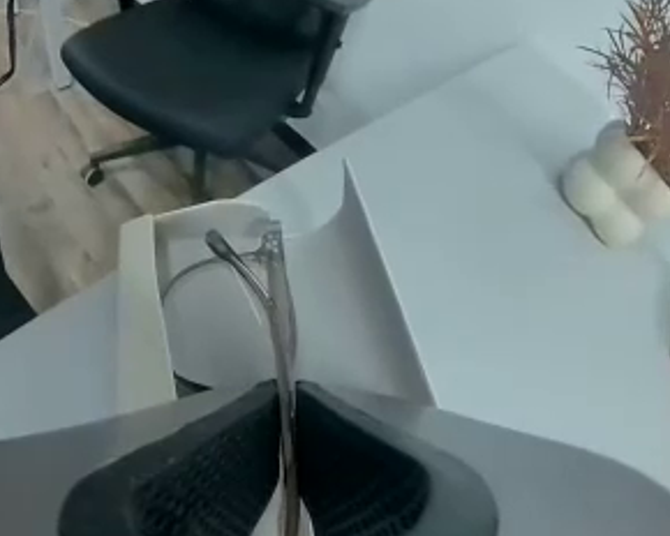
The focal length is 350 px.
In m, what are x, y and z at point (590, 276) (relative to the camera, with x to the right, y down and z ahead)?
(0.207, 0.012, 0.257)

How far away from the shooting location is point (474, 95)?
331mm

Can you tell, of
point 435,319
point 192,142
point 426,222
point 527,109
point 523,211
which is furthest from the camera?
point 192,142

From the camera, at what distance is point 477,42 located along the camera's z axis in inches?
27.25

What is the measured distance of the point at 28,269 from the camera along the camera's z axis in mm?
717

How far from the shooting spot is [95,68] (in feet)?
1.685

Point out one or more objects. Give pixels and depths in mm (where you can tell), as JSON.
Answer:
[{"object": "table", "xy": [546, 283], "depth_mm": 227}, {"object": "glasses", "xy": [280, 329]}]

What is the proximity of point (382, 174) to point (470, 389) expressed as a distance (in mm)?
129

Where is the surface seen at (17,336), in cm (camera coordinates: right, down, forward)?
(-11.0, 2.8, 9.4)

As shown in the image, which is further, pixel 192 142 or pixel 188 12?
pixel 188 12

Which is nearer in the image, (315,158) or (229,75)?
(315,158)

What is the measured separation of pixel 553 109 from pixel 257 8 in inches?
28.80

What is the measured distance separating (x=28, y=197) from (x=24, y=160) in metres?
0.152

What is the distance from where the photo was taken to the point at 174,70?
0.584 m

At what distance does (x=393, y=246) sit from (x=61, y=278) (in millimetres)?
922

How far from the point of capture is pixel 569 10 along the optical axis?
540 millimetres

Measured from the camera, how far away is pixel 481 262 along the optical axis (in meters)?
0.209

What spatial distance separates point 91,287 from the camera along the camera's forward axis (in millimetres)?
114
